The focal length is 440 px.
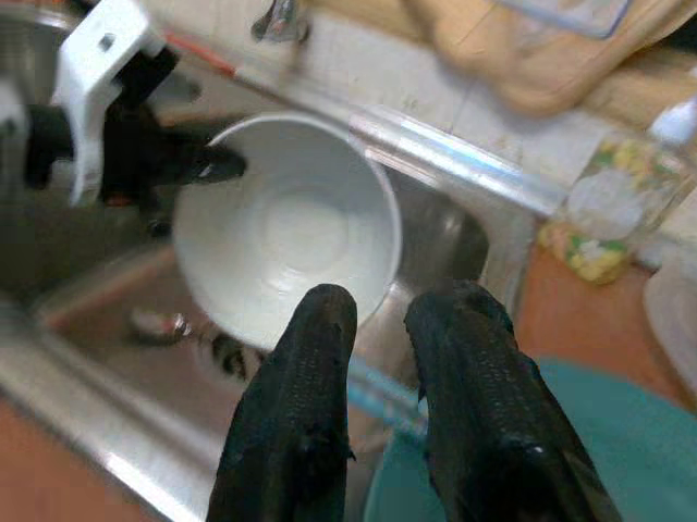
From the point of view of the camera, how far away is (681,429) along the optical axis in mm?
223

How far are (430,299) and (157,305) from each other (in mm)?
422

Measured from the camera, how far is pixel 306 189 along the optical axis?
1.120 ft

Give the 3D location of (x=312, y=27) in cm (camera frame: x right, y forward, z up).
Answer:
(-4.6, 56.5, 29.9)

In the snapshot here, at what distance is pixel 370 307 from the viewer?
317 millimetres

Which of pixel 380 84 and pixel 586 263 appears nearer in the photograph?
pixel 586 263

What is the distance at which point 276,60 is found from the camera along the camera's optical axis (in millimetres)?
604

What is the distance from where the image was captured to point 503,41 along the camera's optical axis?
1.496ft

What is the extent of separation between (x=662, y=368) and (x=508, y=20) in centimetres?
35.7

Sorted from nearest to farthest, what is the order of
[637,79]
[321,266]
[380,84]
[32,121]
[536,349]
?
1. [32,121]
2. [536,349]
3. [321,266]
4. [637,79]
5. [380,84]

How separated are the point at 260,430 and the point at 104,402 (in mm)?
157

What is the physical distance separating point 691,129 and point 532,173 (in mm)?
175

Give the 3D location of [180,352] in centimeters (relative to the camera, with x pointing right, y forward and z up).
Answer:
(-16.0, 41.8, -9.2)

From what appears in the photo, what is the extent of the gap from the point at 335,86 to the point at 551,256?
1.143 ft

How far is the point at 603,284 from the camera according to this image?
400 mm

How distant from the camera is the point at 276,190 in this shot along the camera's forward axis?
34.6cm

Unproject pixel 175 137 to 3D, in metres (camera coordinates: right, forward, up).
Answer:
(-0.110, 0.279, 0.077)

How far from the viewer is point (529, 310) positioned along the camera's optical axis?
13.33 inches

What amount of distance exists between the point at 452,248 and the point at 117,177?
1.045ft

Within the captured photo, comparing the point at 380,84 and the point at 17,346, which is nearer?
the point at 17,346

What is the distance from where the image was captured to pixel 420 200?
0.48 meters

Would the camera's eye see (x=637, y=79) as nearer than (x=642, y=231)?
No

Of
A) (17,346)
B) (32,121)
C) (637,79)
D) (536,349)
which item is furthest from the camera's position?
(637,79)
